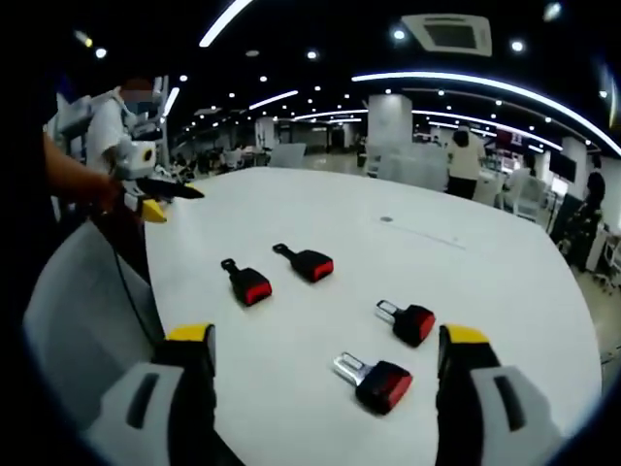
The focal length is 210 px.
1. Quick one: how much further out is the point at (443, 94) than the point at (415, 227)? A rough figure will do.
119 in behind.
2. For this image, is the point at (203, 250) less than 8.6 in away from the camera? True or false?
False
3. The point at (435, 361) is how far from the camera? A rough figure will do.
Around 8 in.
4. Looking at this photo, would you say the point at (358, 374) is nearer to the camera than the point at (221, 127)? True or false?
True
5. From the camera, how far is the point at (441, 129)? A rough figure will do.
Somewhere near 190 in.
